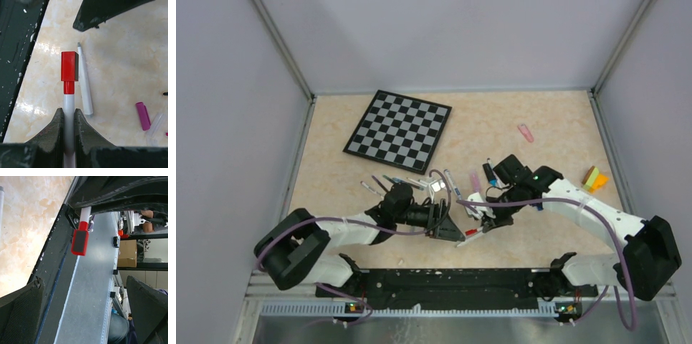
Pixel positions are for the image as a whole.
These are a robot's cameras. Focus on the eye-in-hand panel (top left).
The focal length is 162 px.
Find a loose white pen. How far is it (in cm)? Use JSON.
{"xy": [85, 88], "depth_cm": 23.9}
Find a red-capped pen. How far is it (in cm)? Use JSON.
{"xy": [68, 100], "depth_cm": 12.8}
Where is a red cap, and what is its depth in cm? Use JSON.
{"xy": [70, 66], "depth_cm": 12.6}
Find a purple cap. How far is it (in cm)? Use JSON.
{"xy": [142, 115], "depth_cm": 23.8}
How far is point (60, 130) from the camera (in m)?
0.098
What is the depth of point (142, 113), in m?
0.238
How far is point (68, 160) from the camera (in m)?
0.118
